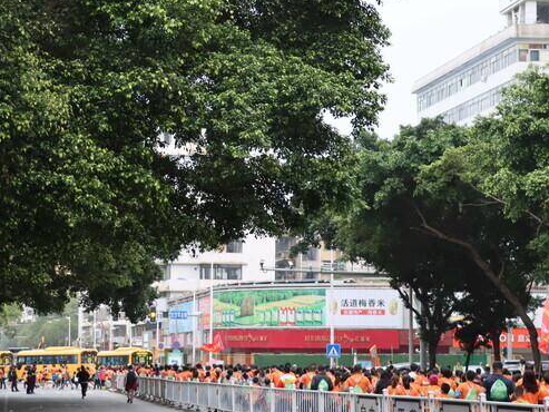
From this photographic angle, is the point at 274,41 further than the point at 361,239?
No

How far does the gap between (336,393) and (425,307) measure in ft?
86.8

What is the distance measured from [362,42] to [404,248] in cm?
3460

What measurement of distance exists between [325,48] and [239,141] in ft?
8.08

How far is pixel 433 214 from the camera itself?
49446 millimetres

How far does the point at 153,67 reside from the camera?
14.5m

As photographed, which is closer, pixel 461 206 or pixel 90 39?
pixel 90 39

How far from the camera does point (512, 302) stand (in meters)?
47.5

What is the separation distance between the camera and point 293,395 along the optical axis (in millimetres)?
31312

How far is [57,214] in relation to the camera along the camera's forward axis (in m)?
13.9

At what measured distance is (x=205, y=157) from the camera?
1531 centimetres

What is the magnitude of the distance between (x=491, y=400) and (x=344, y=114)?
23.1ft

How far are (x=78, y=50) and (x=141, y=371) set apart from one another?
5389 centimetres

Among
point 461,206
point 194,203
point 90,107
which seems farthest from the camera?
point 461,206

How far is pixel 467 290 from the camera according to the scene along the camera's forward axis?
5379 centimetres

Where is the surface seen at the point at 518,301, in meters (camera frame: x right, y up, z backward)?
(9.15, -3.58, -48.39)

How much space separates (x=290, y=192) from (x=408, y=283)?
37.4 metres

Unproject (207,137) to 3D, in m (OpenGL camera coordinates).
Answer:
(-0.78, 0.80, -14.91)

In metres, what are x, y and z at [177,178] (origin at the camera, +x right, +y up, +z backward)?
(-1.28, 0.36, -16.74)

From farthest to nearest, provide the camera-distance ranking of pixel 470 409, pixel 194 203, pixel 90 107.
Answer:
pixel 470 409, pixel 194 203, pixel 90 107

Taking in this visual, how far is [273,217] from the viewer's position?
17771mm

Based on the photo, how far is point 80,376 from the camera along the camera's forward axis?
60440 millimetres

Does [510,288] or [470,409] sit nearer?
[470,409]
